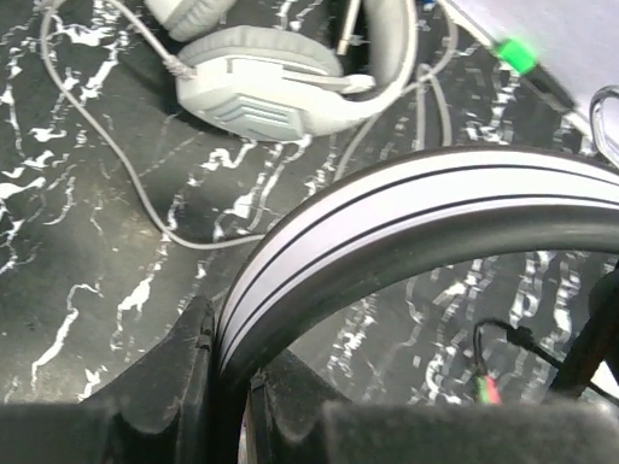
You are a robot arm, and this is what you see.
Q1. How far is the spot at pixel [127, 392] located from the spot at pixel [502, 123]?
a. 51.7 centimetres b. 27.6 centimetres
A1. a

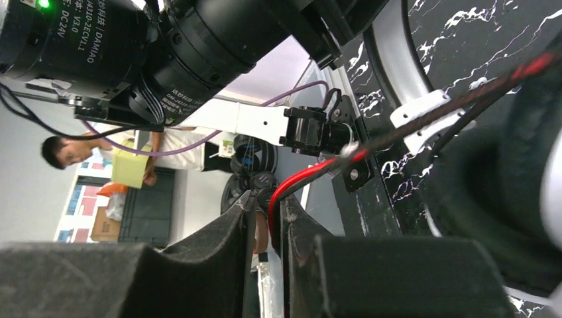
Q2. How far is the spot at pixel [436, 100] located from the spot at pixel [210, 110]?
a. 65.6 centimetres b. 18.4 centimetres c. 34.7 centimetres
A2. c

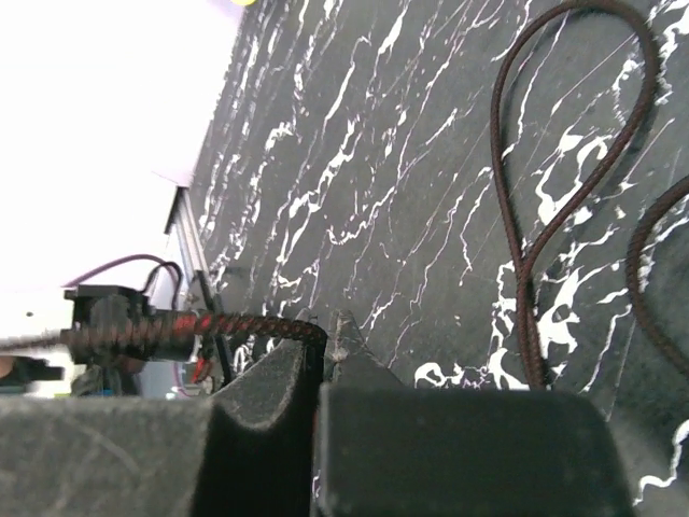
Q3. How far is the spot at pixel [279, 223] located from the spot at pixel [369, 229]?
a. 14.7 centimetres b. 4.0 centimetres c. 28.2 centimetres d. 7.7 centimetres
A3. a

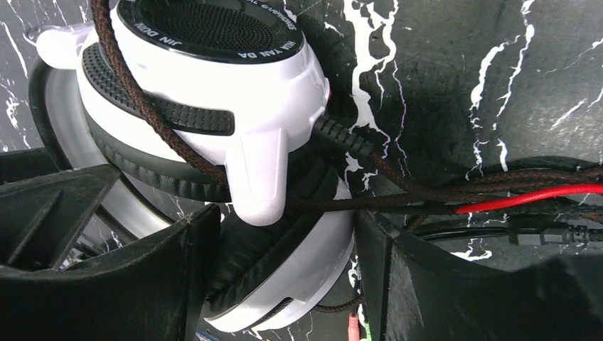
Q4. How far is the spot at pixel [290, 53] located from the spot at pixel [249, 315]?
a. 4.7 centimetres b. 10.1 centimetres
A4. b

